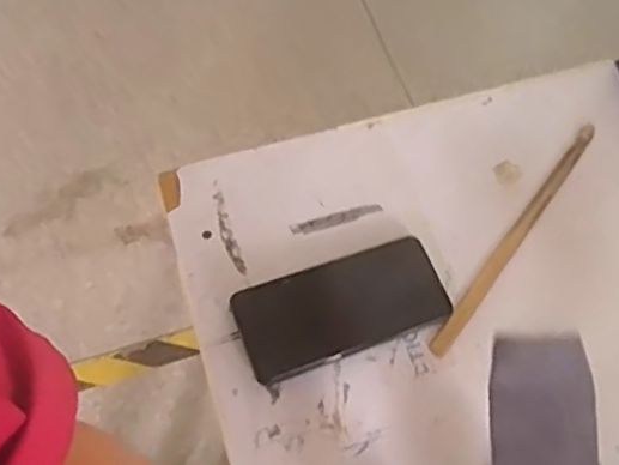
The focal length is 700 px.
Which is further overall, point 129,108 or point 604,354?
point 129,108

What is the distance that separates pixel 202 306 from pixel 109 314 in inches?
34.27

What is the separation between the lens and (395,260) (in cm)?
58.5

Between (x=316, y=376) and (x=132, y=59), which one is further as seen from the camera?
(x=132, y=59)

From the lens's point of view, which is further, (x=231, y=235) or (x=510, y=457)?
(x=231, y=235)

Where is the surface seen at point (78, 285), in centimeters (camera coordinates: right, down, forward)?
(-44.9, 10.4, 139.5)

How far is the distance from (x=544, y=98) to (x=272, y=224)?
11.39 inches

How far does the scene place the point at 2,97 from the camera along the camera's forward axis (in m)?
1.766

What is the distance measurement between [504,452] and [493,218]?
1.092 feet

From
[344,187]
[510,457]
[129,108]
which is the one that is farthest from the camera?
[129,108]

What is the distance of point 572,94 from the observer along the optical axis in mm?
664

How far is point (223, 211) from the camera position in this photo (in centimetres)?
60.9

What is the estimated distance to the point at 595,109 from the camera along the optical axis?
2.151ft

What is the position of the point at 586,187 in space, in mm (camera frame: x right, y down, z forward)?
(248, -40, 621)

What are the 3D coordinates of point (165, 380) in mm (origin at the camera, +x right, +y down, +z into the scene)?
(-266, 274, 1322)

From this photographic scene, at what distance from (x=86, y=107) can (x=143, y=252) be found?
490 mm

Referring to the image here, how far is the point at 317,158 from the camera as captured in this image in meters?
0.629

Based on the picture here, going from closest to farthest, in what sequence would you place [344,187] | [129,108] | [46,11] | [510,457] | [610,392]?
[510,457] → [610,392] → [344,187] → [129,108] → [46,11]

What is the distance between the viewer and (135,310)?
4.550 feet

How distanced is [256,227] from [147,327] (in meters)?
0.839

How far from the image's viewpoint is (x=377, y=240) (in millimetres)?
595

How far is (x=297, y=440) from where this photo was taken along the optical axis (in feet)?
1.731

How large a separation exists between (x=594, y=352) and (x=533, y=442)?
0.944 feet
